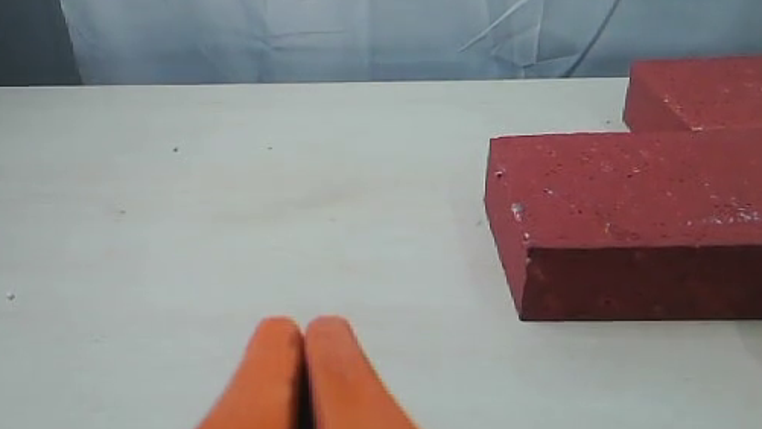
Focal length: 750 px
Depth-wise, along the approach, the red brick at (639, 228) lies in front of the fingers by 10.1 in.
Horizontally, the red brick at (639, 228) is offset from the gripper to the right.
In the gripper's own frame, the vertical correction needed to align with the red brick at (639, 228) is 3.6 in down.
